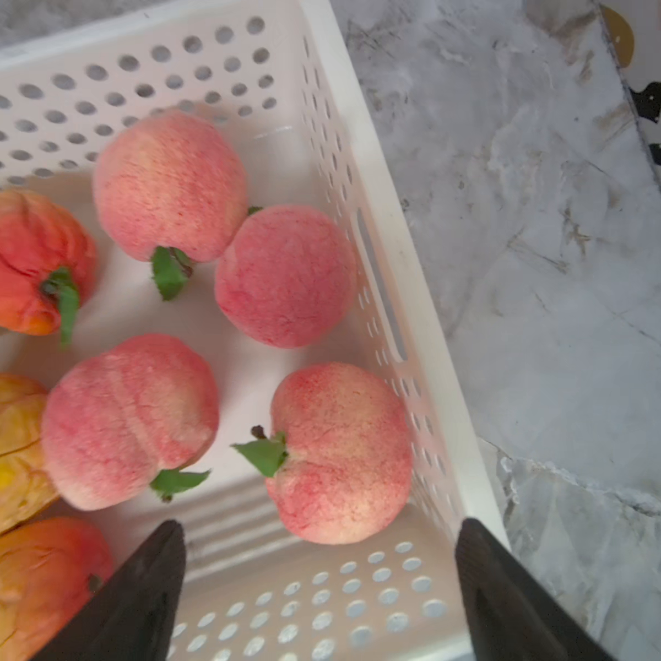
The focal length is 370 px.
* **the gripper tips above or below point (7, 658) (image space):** Above.
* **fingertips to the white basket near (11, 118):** 213 millimeters.
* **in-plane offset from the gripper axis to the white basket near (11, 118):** Left 143 millimeters, up 92 millimeters.
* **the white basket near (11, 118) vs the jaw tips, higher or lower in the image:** Higher.
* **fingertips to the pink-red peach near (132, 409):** 97 millimeters.
